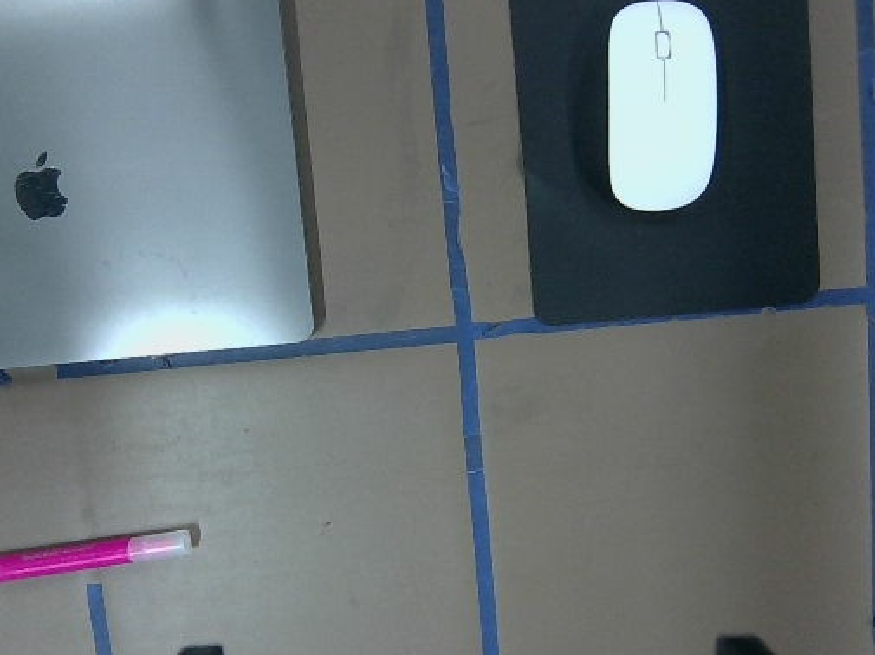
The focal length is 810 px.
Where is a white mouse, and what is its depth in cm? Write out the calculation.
Pixel: (662, 61)
Edge pixels: (662, 0), (662, 210)
Span in the image = 210 - 0 = 210 px
Actual span ~ 11.2 cm
Depth = focal length * actual span / span in the image = 810 * 11.2 / 210 = 43.2 cm
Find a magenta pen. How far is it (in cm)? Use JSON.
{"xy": [64, 558], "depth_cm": 50.4}
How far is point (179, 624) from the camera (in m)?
0.515
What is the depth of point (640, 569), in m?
0.495
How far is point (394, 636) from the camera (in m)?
0.508
